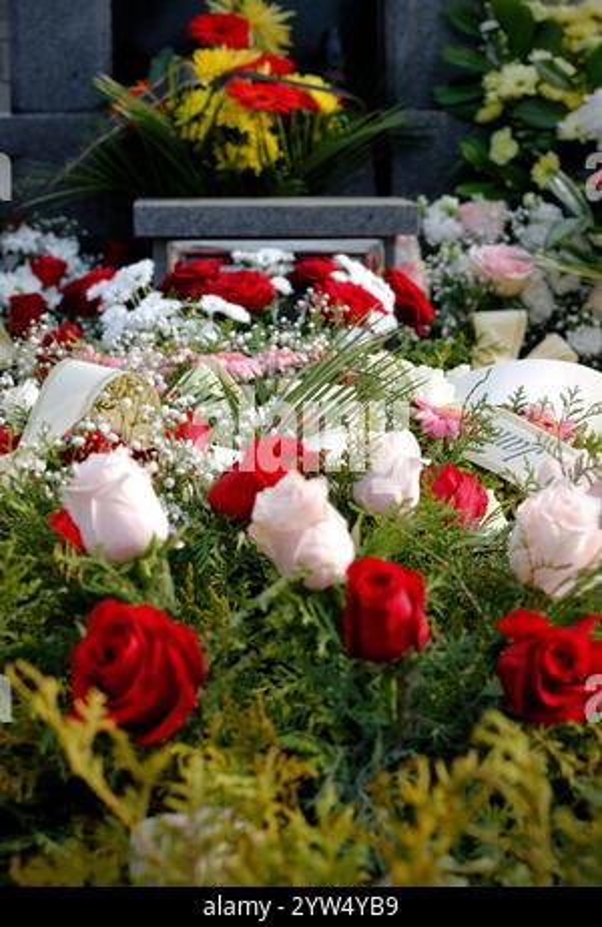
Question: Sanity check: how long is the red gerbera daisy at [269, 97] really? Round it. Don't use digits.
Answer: Eleven centimetres.

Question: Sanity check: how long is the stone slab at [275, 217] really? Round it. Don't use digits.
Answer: Thirty-two centimetres.

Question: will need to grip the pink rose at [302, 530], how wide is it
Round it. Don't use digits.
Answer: Six centimetres.

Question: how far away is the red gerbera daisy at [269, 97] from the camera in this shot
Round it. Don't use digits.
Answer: Two hundred forty-eight centimetres.

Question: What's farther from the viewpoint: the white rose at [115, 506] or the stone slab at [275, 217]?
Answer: The stone slab.

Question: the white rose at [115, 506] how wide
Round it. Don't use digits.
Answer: Six centimetres.

